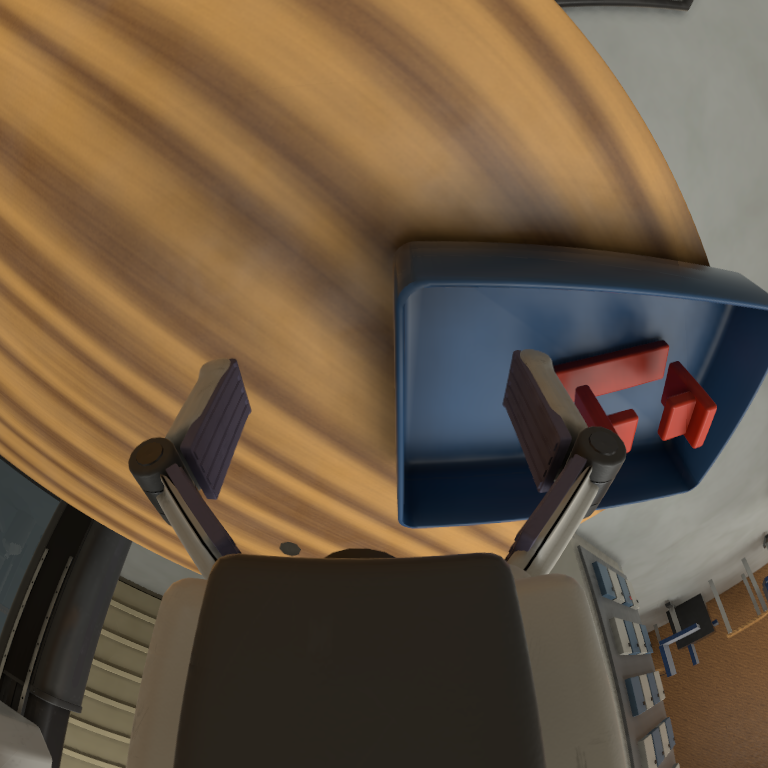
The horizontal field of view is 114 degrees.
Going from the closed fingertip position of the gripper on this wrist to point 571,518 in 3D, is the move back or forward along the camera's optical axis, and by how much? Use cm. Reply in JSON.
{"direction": "back", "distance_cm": 5.5}

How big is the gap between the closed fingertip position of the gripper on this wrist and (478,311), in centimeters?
7.5

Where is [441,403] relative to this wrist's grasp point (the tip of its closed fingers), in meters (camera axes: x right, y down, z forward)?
(0.036, 0.012, 0.080)

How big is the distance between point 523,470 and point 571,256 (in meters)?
0.147

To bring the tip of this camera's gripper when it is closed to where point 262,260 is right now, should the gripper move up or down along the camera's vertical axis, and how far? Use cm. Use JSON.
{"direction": "up", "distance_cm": 5.6}

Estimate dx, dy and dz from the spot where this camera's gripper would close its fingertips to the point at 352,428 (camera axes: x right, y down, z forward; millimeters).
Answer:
(-16, 28, 96)

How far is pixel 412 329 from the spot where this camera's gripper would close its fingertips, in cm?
6.0

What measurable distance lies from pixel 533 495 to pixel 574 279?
0.149m

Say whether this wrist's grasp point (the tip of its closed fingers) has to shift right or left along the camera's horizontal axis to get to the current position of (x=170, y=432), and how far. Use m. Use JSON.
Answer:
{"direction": "left", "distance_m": 0.058}

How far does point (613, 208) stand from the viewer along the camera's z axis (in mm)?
148

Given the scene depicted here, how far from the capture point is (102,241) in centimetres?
15.3

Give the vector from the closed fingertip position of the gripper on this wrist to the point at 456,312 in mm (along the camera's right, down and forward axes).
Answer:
(38, -33, 45)

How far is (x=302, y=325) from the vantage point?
189 mm

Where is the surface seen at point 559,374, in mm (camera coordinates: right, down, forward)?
(95, -5, 194)

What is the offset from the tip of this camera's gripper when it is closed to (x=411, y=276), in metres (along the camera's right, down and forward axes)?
(0.013, -0.035, -0.008)

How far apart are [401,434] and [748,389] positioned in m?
0.216

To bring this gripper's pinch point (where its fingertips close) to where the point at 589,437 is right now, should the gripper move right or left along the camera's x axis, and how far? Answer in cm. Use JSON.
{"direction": "right", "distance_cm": 5.8}

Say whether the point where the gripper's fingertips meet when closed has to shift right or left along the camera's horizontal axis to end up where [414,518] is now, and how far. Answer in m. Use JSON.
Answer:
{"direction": "right", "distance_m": 0.021}

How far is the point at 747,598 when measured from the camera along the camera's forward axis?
10.070ft

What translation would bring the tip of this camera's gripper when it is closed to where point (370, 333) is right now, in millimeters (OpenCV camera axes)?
(-4, -24, 56)
